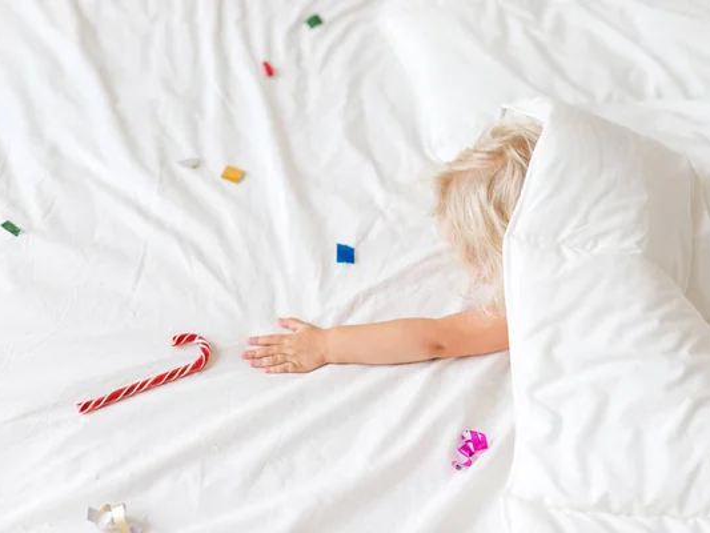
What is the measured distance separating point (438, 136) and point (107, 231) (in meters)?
0.55

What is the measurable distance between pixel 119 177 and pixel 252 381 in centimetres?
43

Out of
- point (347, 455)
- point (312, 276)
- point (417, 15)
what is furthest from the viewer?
point (417, 15)

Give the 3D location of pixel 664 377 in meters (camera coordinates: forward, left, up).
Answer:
(0.83, -0.33, -0.12)

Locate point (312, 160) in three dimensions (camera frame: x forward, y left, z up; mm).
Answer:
(1284, 70, 175)

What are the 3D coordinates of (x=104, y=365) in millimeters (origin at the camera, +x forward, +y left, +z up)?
(1017, 326, -129)

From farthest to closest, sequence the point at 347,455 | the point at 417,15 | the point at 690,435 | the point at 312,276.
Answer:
the point at 417,15, the point at 312,276, the point at 347,455, the point at 690,435

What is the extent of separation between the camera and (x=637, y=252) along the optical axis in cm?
93

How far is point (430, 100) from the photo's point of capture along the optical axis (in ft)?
4.38

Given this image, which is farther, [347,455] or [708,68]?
[708,68]

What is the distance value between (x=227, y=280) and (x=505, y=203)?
410 mm

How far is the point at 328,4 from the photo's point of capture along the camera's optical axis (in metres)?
1.52

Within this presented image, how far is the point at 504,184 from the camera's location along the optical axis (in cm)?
104

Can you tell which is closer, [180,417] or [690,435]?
[690,435]

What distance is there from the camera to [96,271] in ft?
3.68

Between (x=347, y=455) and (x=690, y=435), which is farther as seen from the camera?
(x=347, y=455)

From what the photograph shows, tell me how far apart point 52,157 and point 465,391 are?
0.75 meters

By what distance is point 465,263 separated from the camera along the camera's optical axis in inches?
44.1

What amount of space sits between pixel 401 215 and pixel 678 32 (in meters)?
0.62

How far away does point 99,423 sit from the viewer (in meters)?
0.96

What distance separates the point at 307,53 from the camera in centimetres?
144

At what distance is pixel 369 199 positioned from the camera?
4.07 ft

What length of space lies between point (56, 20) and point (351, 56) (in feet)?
1.78
